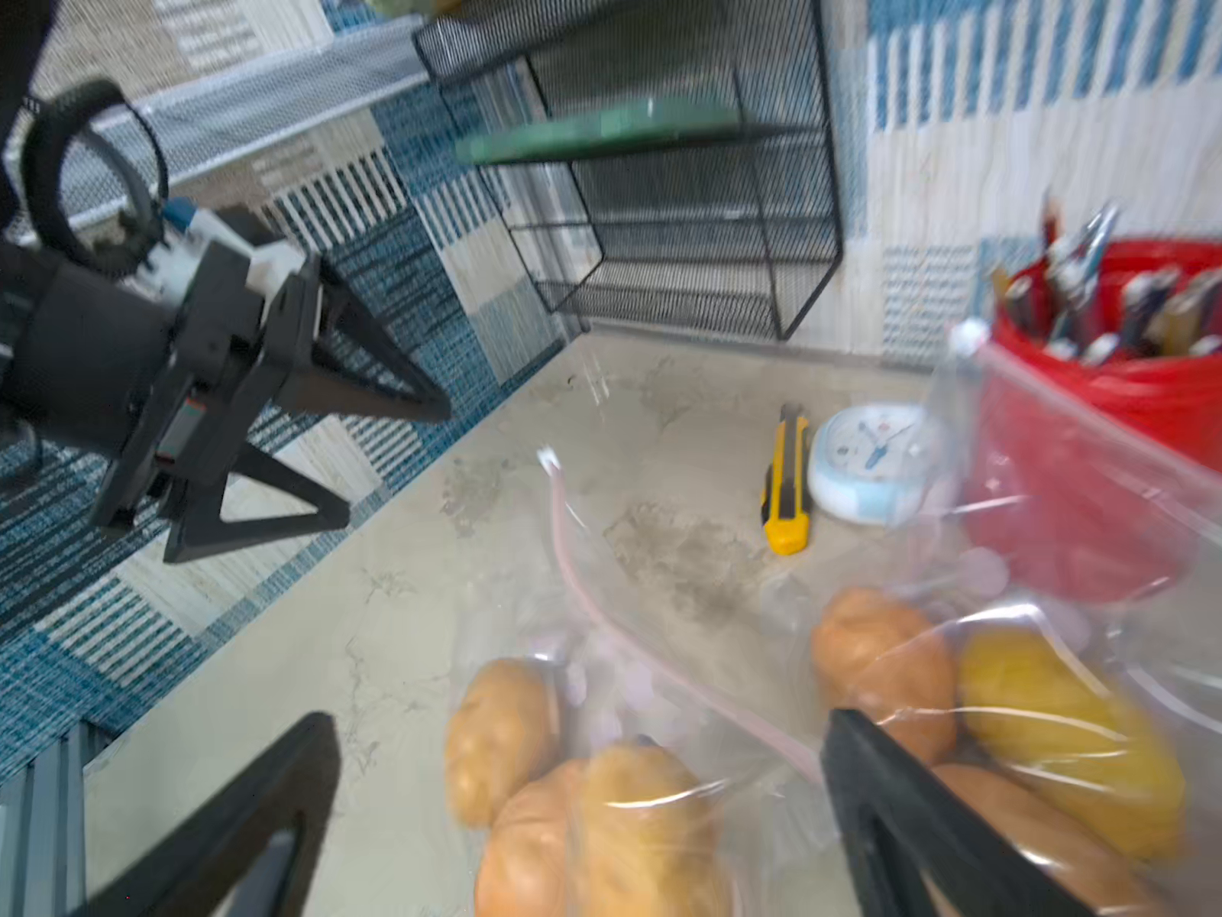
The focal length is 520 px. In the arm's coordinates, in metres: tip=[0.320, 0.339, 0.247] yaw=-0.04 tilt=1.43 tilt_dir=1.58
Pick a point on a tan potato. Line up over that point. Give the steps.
Tan potato: pixel (521, 873)
Where the gripper would land: below the picture
Error right in the picture ≈ -0.085 m
Error up in the picture ≈ 0.039 m
Picture right, in the arm's axes = (cos(yaw), sin(yaw)) = (cos(-0.04), sin(-0.04)) = (0.999, -0.040)
Picture up, in the arm's axes = (-sin(yaw), cos(yaw)) = (0.040, 0.999)
Move = error right · picture right + error up · picture up = -0.085 · (0.999, -0.040) + 0.039 · (0.040, 0.999) = (-0.083, 0.042) m
New position = tip + move = (0.320, 0.339) + (-0.083, 0.042) = (0.237, 0.381) m
Distance to move = √((-0.083)² + 0.042²) = 0.093 m
Already lined up (within 0.02 m)? 0.093 ≥ 0.02, so no
